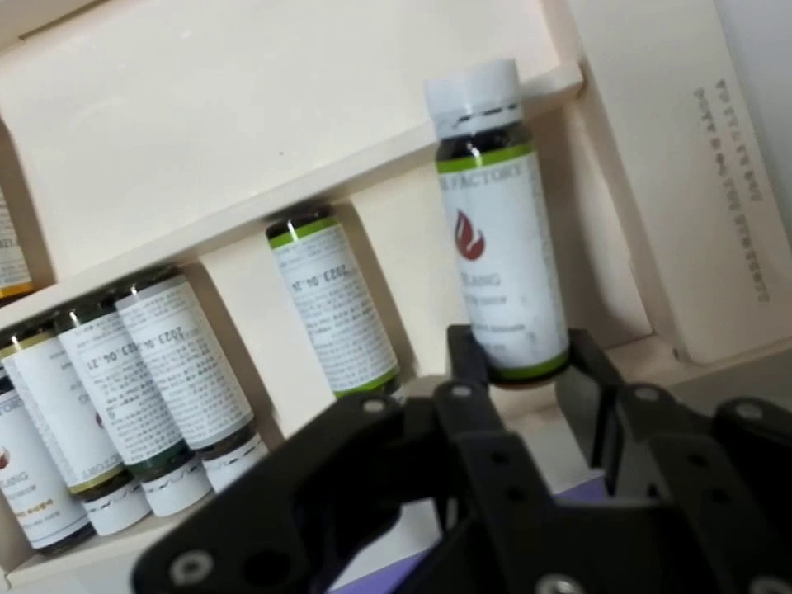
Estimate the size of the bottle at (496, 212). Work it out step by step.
Actual size: about 7.7 cm
Edges: (468, 69), (529, 382)
Size in pixels = sqrt((529 - 468)^2 + (382 - 69)^2) = 319 px
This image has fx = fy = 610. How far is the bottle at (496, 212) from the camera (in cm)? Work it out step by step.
Depth = focal length * actual size / size in pixels = 610 * 7.7 / 319 = 14.7 cm
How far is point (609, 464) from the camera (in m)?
0.135
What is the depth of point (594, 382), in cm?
14.1
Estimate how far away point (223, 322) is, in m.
0.220
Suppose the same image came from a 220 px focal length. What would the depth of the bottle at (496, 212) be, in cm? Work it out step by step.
Depth = focal length * actual size / size in pixels = 220 * 7.7 / 319 = 5.3 cm
